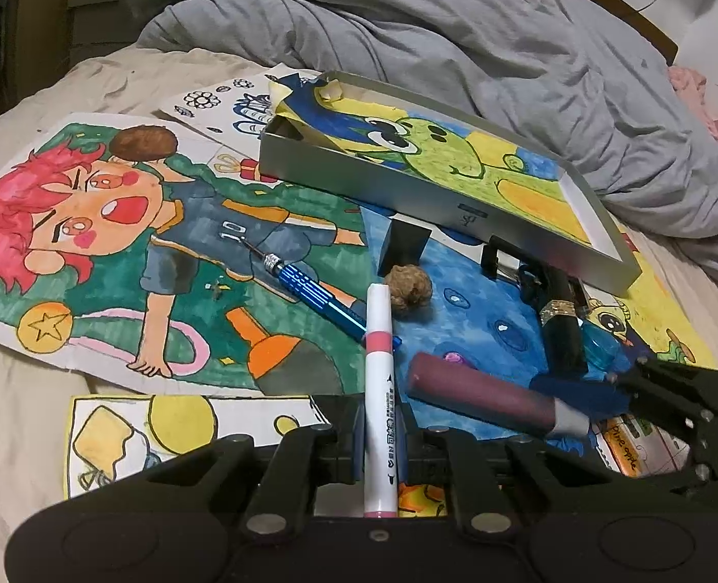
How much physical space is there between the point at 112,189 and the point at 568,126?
1.755 feet

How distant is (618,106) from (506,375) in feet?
1.854

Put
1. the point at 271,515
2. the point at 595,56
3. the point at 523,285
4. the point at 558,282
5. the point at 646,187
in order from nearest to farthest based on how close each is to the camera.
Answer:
1. the point at 271,515
2. the point at 558,282
3. the point at 523,285
4. the point at 646,187
5. the point at 595,56

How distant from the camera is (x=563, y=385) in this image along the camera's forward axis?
0.180 metres

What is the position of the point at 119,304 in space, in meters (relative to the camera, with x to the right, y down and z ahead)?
(-0.120, 0.004, 0.165)

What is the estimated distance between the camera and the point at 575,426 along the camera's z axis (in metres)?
0.176

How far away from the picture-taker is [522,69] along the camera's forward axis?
1.458ft

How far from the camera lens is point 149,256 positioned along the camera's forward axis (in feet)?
0.628

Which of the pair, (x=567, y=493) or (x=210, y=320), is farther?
(x=210, y=320)

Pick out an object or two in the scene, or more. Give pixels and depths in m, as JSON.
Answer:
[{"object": "walnut", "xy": [409, 287], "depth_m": 0.204}, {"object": "black cube", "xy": [406, 243], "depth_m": 0.228}, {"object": "grey blanket", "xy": [478, 46], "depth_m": 0.441}, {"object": "silver tray", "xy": [427, 194], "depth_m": 0.272}, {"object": "blue screwdriver", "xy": [314, 296], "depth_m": 0.201}, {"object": "colourful drawings", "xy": [120, 235], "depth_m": 0.195}]

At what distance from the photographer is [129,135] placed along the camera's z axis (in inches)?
10.76

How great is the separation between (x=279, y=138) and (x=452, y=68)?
30.8 cm

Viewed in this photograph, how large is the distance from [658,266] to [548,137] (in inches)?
9.34

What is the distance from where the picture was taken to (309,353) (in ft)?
0.597

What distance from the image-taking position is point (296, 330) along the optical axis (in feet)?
0.623

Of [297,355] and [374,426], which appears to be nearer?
[374,426]

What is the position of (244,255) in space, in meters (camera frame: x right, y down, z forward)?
(-0.067, -0.021, 0.216)

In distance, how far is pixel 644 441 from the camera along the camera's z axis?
0.192m
